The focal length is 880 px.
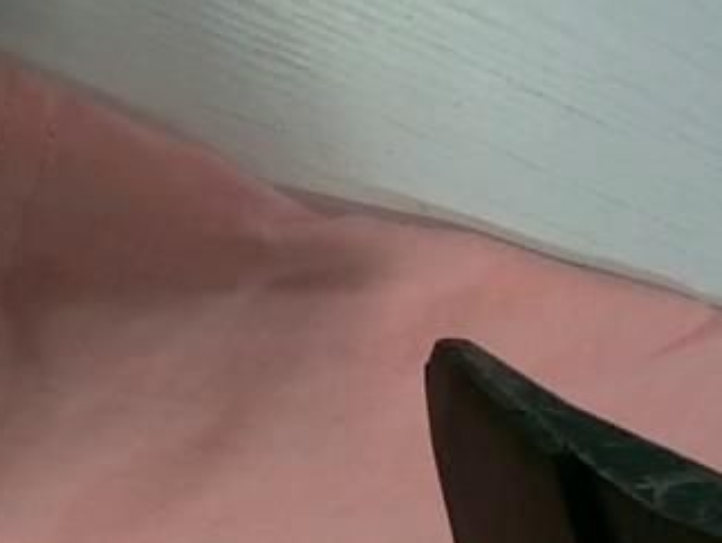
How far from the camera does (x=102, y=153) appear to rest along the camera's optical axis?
0.14m

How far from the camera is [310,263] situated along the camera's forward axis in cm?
16.5

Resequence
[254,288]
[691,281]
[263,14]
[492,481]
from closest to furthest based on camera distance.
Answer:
[492,481] < [263,14] < [254,288] < [691,281]

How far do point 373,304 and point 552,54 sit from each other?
57mm

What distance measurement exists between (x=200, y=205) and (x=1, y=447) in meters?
0.06

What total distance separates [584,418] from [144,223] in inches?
3.08

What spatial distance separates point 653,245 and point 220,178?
0.329 feet

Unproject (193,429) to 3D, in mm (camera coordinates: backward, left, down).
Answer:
(-172, 33, 31)

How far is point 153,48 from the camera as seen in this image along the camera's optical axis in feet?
0.45

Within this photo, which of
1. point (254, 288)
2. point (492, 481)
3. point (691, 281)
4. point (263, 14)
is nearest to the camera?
point (492, 481)

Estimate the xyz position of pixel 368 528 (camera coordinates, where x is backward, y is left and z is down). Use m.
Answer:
(-0.204, -0.001, 0.058)

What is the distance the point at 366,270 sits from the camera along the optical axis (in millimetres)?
171

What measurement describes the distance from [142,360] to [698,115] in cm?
12.2

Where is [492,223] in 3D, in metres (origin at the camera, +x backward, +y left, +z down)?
(-0.180, -0.025, -0.010)

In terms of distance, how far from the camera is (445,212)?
174mm

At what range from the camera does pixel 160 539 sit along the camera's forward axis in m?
0.18

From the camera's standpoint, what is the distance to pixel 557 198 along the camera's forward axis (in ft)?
0.60

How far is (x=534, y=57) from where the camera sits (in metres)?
0.17

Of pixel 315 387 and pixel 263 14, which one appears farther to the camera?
pixel 315 387

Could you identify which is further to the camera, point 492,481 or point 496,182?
point 496,182

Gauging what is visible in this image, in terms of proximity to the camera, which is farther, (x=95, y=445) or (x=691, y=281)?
(x=691, y=281)

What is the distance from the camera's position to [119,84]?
13.7 centimetres

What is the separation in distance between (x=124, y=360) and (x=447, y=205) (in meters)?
0.07
